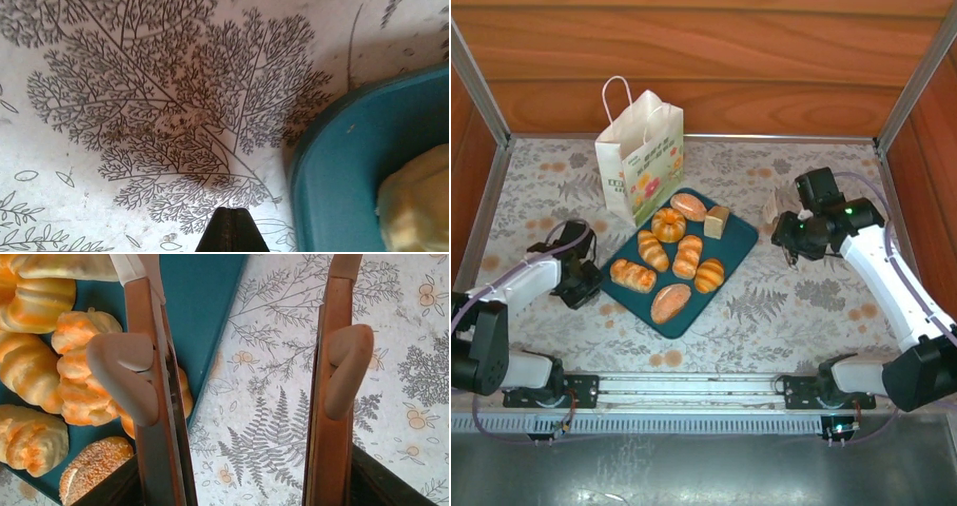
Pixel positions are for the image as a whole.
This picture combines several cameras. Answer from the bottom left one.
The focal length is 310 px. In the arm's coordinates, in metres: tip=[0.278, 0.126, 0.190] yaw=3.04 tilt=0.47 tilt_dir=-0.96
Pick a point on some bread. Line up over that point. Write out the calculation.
Bread: at (31, 301)
Going straight down, the gripper lands at: (314, 366)
Error right in the picture ≈ -0.248 m
Error up in the picture ≈ 0.061 m
Picture right, in the arm's axes = (cos(yaw), sin(yaw)) = (cos(3.04), sin(3.04)) = (-0.995, 0.101)
Picture up, in the arm's axes = (-sin(yaw), cos(yaw)) = (-0.101, -0.995)
Move = error right · picture right + error up · picture up = -0.248 · (-0.995, 0.101) + 0.061 · (-0.101, -0.995) = (0.241, -0.086) m
New position = tip + move = (0.278, 0.126) + (0.241, -0.086) = (0.519, 0.040) m
Length of the move = √(0.241² + (-0.086)²) = 0.256 m
Lined up to begin with (within 0.02 m)? 0.256 ≥ 0.02, so no
